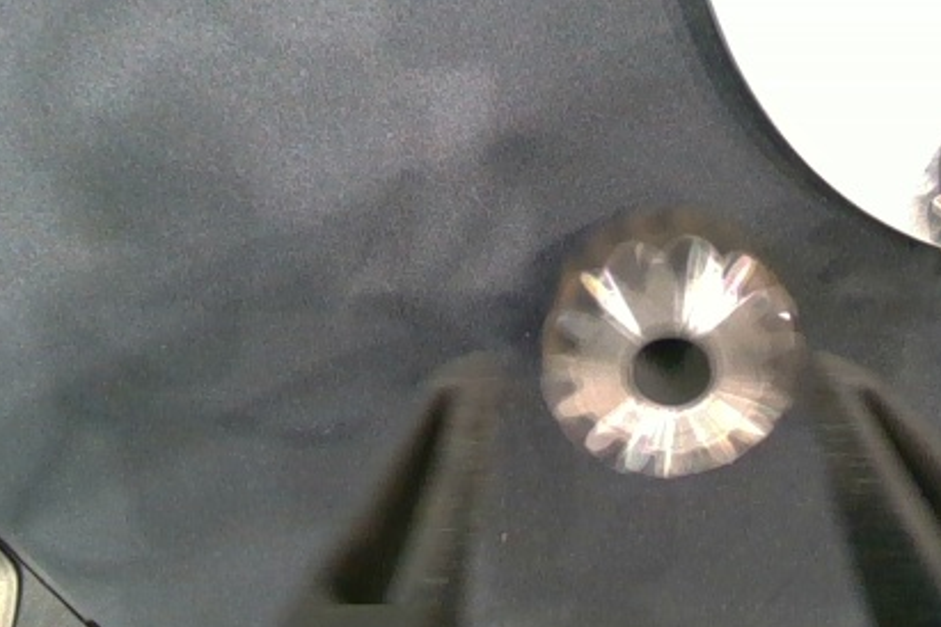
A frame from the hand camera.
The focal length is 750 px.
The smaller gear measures 0.04 m across.
